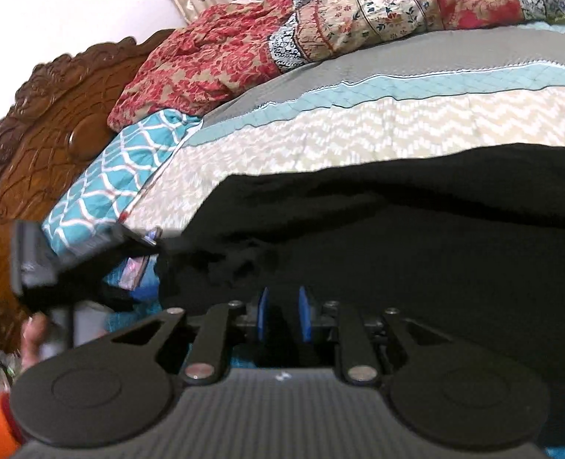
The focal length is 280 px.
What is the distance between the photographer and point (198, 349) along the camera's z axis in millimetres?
66

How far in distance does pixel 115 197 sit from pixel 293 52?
1.897 feet

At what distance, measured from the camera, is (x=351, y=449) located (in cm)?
3.5

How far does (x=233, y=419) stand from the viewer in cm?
4.3

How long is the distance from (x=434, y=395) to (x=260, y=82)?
734mm

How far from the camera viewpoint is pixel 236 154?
0.466m

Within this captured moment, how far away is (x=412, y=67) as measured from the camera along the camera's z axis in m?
0.366

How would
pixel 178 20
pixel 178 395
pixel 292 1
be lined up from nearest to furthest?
1. pixel 178 395
2. pixel 292 1
3. pixel 178 20

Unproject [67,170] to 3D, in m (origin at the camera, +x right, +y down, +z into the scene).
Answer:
(-0.783, -0.216, 0.762)

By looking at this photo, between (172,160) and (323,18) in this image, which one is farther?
(172,160)

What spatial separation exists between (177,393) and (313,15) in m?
0.732

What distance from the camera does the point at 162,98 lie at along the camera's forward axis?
77.6 centimetres

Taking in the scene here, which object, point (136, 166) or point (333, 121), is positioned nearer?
point (333, 121)

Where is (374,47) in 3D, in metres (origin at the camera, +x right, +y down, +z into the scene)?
(0.197, -0.390, 0.476)

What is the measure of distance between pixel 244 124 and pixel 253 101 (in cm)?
10.2

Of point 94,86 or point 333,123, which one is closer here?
point 333,123

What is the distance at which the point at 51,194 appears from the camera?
720mm

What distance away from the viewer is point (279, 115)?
487 millimetres

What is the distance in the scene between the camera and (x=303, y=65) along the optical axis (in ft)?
1.879

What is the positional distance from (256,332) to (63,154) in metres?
1.065

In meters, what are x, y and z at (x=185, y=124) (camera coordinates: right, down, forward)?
(-0.299, -0.323, 0.774)

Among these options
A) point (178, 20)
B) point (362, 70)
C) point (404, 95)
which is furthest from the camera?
point (178, 20)

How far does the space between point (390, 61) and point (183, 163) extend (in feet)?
1.636
